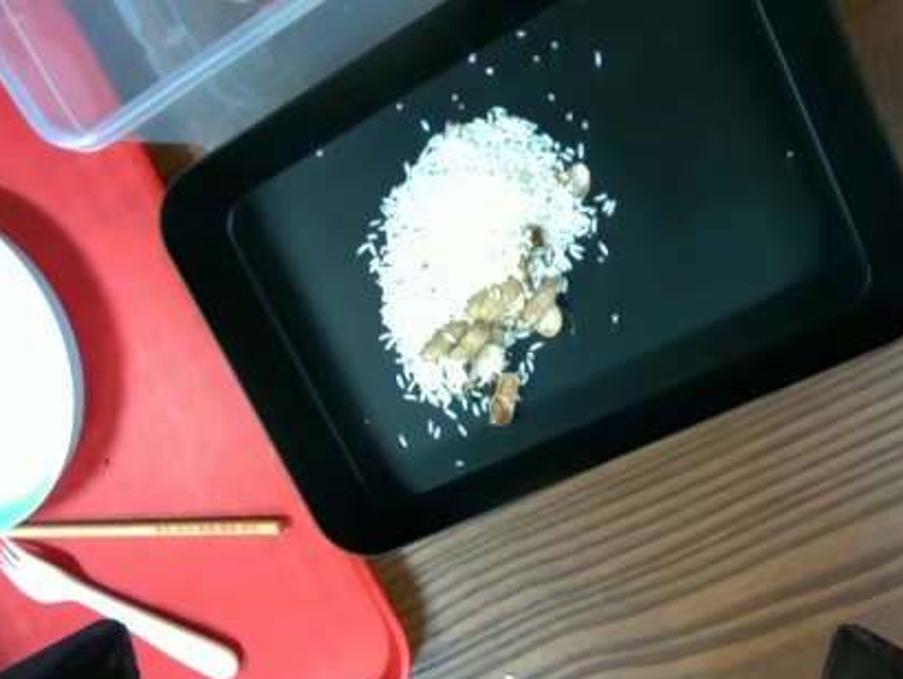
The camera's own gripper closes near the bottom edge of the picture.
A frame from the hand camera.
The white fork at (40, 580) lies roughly 0.41 m from the fingertips.
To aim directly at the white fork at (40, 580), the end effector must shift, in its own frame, down.
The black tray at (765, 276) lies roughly 0.25 m from the fingertips.
